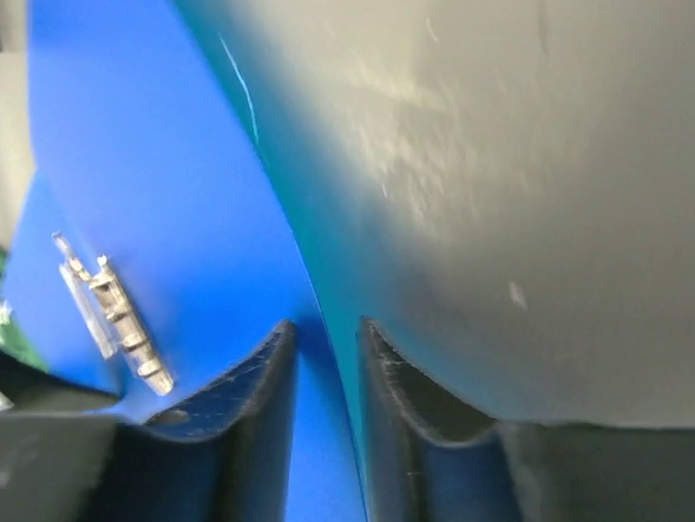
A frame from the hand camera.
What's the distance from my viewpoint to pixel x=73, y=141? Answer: 26.5cm
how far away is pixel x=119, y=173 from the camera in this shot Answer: 23.9cm
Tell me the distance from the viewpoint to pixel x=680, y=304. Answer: 10.0cm
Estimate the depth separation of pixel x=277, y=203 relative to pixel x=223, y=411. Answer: 9.2cm
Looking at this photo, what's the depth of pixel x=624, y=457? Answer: 3.4cm
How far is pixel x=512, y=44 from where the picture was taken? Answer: 10.6cm
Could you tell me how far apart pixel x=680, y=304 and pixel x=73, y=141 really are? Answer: 29.3cm
